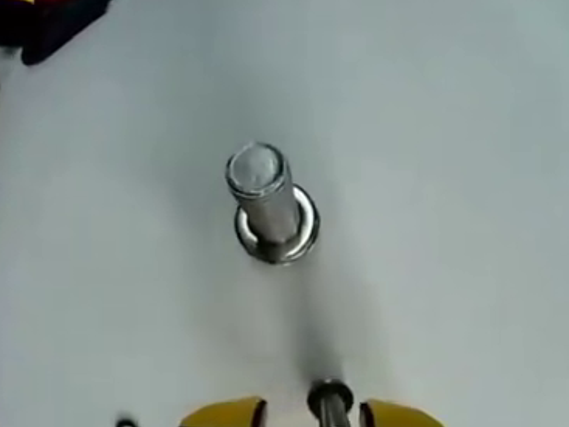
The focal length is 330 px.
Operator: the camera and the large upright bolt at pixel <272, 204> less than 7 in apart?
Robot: yes
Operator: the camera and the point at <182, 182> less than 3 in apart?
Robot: no
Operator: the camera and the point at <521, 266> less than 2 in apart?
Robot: no
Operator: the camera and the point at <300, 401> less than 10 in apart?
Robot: yes
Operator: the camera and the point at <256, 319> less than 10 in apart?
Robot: yes
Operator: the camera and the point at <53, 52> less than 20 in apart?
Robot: yes
